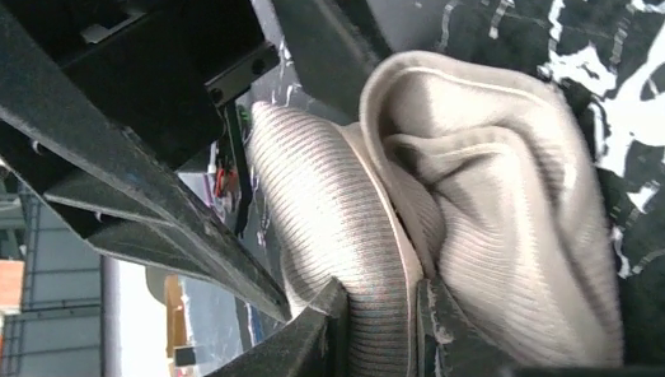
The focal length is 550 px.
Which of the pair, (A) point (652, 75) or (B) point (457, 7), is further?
(B) point (457, 7)

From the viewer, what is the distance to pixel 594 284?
108 mm

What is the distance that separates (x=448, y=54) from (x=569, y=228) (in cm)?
8.0

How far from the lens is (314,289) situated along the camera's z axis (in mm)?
140

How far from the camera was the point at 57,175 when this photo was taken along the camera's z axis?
171 millimetres

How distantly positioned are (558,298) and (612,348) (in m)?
0.01

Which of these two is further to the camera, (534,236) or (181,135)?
(181,135)

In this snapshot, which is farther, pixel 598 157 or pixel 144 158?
pixel 144 158

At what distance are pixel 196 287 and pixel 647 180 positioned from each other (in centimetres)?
75.4

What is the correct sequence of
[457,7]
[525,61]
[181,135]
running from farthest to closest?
[181,135] > [457,7] > [525,61]

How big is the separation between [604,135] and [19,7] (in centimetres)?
15.1

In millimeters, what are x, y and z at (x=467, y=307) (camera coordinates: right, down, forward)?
(32, 28, 127)

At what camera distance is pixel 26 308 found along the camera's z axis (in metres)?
2.61

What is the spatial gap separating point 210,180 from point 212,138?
408mm

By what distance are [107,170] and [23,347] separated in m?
2.79

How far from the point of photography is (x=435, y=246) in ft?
0.46

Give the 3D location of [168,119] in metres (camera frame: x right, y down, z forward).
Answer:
(-0.053, -0.022, 0.191)

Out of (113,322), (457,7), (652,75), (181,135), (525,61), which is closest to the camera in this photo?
(652,75)

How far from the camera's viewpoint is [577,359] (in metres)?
0.10

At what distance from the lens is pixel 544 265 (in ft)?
0.37

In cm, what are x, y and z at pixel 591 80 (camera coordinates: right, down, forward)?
(5.7, -2.4, 11.6)

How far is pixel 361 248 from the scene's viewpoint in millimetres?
132

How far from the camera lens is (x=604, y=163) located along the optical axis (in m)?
0.11
